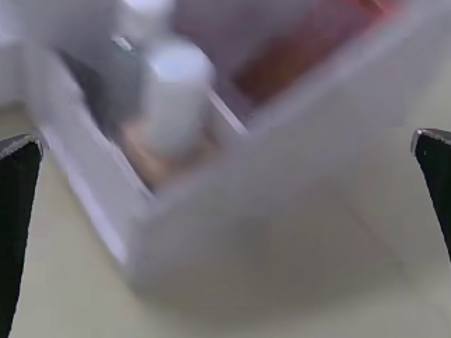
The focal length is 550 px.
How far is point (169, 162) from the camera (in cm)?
22.6
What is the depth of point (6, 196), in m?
0.081
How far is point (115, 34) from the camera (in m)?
0.254
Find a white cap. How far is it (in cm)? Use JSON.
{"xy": [178, 80], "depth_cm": 20.1}
